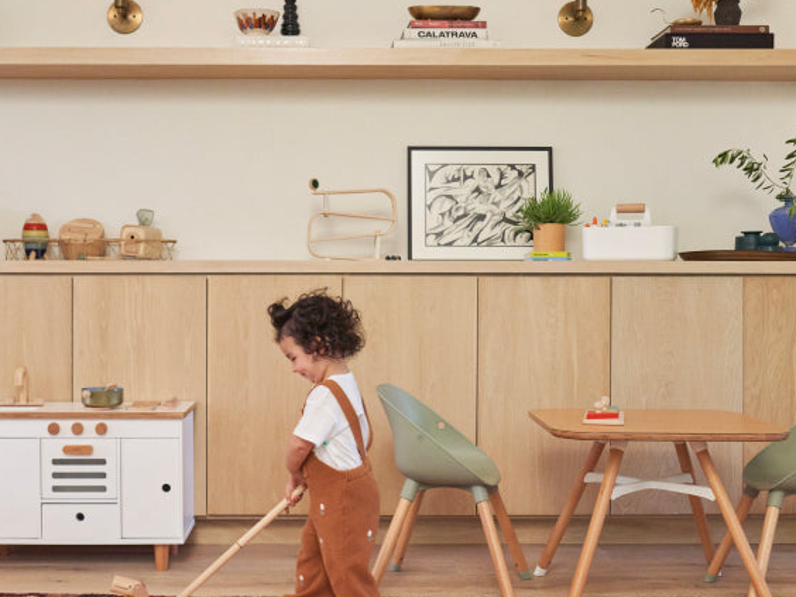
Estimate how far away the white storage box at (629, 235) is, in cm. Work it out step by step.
Endpoints: (582, 233), (676, 233)
Physical size ≈ 36.3 cm
Size in the image = 676 - 582 = 94 px
Focal length ≈ 1020 px
Distance = focal length * physical size / size in the image = 1020 * 36.3 / 94 = 393.9 cm
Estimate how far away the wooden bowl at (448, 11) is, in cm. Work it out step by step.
Endpoints: (409, 12), (479, 12)
Physical size ≈ 27.9 cm
Size in the image = 479 - 409 = 70 px
Distance = focal length * physical size / size in the image = 1020 * 27.9 / 70 = 406.5 cm
